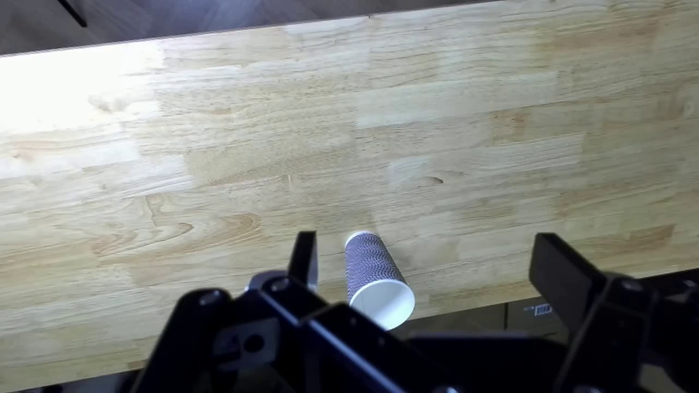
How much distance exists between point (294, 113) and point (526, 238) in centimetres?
43.9

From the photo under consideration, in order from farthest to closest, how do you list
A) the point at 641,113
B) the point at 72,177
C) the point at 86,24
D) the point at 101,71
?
the point at 86,24, the point at 641,113, the point at 72,177, the point at 101,71

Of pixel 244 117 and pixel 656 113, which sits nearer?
pixel 244 117

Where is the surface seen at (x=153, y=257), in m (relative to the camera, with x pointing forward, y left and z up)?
(0.592, 0.291, -0.087)

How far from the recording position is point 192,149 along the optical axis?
1.714 ft

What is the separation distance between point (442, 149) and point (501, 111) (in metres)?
0.096

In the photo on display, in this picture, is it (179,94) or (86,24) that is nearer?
(179,94)

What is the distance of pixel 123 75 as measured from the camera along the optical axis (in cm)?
46.9

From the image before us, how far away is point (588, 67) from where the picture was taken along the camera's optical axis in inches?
21.57

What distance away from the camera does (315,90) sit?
0.510 m

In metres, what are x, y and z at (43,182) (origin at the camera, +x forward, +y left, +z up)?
(0.514, 0.395, 0.022)

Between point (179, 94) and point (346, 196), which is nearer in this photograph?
point (179, 94)

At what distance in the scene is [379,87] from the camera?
52.0 centimetres

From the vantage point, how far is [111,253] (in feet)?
1.896

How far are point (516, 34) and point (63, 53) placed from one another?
1.768 feet

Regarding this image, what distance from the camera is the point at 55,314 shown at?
614mm

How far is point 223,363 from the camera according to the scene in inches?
4.33

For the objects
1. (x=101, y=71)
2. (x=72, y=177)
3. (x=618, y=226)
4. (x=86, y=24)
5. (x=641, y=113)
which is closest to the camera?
(x=101, y=71)

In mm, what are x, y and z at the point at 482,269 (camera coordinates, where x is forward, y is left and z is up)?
(697, -228, -123)

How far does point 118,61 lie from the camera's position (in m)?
0.461

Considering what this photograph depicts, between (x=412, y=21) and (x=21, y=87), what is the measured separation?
461 mm

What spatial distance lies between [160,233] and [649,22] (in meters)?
0.724

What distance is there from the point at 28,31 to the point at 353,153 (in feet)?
4.117
